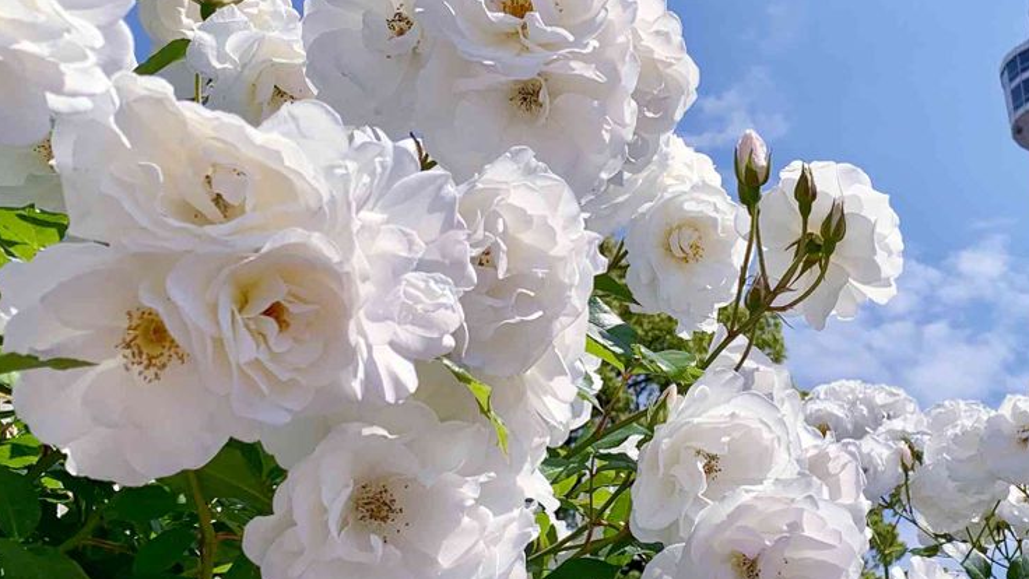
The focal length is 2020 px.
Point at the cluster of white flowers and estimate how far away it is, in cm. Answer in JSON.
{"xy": [504, 45], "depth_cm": 74.7}
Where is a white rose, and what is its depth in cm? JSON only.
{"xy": [400, 546], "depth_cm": 64.5}
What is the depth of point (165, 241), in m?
0.576
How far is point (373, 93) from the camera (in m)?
0.779
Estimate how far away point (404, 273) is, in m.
0.594
